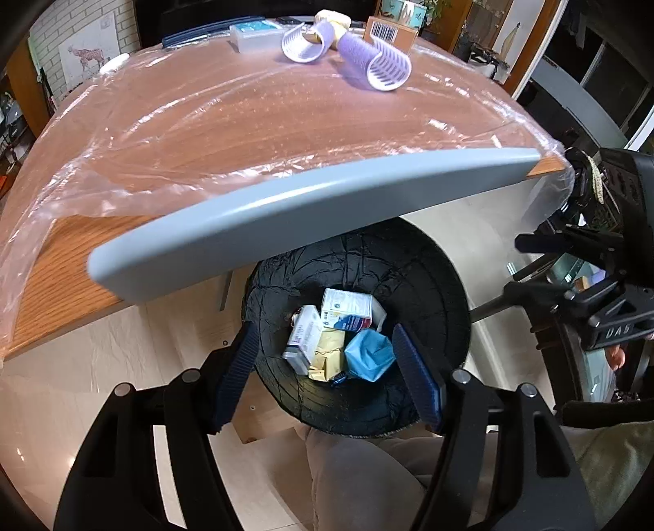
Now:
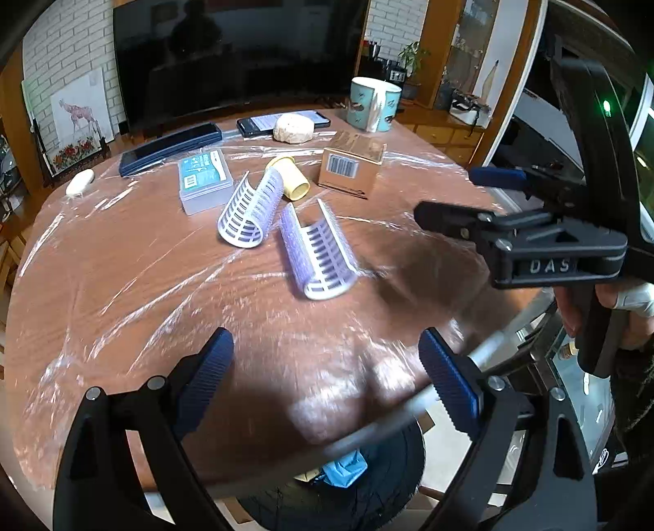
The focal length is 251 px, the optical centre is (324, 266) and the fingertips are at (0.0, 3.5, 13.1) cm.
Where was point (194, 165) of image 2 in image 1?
[247, 24]
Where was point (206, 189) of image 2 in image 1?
[263, 32]
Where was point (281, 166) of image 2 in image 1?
[331, 23]
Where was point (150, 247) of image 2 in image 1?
[203, 69]
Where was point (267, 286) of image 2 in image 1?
[327, 79]
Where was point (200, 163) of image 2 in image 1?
[253, 24]
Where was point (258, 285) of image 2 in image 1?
[318, 78]
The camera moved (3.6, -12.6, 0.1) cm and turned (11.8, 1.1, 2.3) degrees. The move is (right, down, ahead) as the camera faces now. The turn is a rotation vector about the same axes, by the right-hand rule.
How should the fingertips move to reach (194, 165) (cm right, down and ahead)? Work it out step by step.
Match in image 1: (247, 24)
Lens distortion: too large to triangulate
Depth: about 22.6 cm
Right of the camera: about -13.8 cm
Down from the camera: about -10.8 cm
From the fingertips = (right, down, depth) - fingertips = (-13.8, -10.8, 22.6) - (0.0, 3.5, 13.1) = (-13.8, -14.3, 9.5) cm
Between the fingers? no
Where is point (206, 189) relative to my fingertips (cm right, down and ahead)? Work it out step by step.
Match in image 1: (263, 32)
Lens distortion: too large to triangulate
Depth: about 20.7 cm
Right of the camera: about -11.0 cm
Down from the camera: about -7.2 cm
From the fingertips = (right, down, depth) - fingertips = (-11.0, -7.2, 20.7) - (0.0, 3.5, 13.1) = (-11.0, -10.7, 7.6) cm
Between the fingers? no
